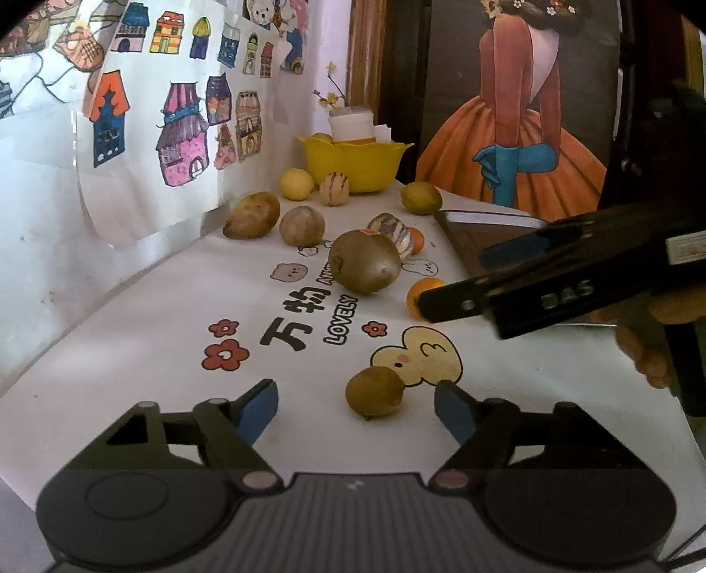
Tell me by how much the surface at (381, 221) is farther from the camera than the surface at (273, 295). About 40 mm
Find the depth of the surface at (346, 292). About 281 mm
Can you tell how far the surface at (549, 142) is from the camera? About 739 mm
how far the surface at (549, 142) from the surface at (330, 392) About 959 mm
